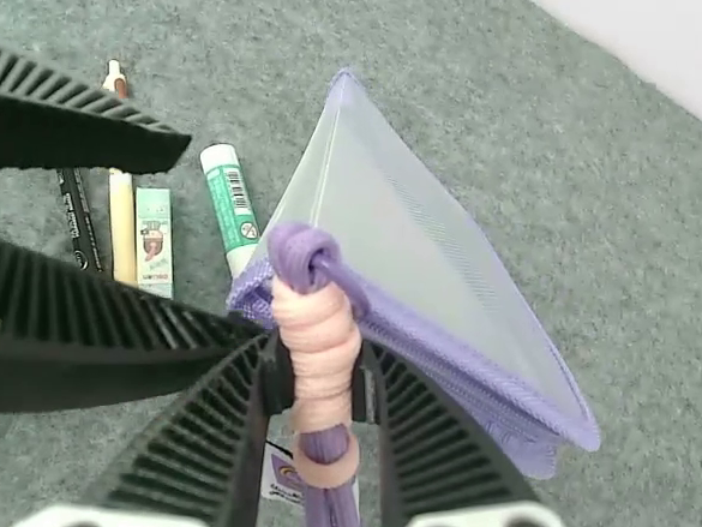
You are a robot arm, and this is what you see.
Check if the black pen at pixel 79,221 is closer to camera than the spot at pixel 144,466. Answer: No
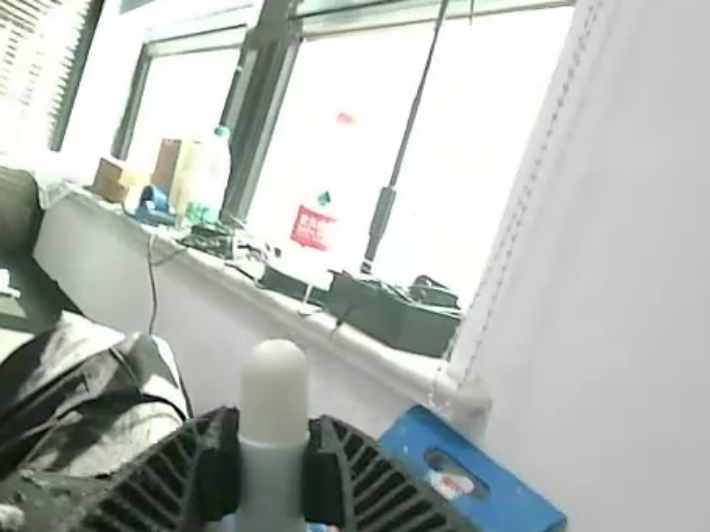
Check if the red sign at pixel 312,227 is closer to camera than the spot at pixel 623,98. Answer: No
